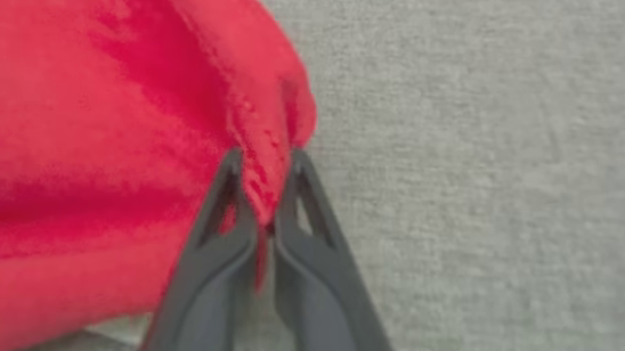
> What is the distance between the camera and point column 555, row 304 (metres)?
I'd say 0.114 metres.
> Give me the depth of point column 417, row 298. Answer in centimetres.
Depth: 11.4 centimetres.
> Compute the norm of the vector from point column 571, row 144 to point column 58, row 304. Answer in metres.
Roughly 0.119 metres.
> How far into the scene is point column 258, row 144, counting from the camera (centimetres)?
Around 10.8 centimetres.
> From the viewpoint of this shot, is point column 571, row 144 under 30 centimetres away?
Yes.
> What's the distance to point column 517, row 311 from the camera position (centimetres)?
I'd say 11.3 centimetres.
